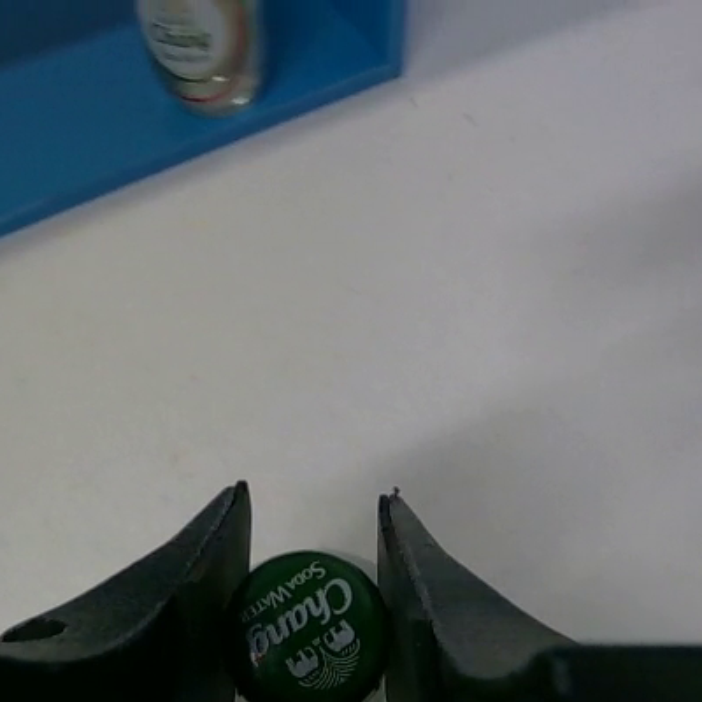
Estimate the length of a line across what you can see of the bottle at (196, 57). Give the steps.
True size ≈ 5.7 cm
Opposite edges: (153, 57), (262, 57)
Size in the image = 262 − 153 = 109 px
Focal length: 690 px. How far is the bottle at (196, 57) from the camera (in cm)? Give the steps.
Depth = focal length × true size / size in the image = 690 × 5.7 / 109 = 36.1 cm
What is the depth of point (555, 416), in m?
0.314
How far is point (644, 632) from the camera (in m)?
0.271
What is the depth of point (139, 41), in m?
0.420
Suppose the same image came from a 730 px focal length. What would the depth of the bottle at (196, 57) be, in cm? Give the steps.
Depth = focal length × true size / size in the image = 730 × 5.7 / 109 = 38.2 cm
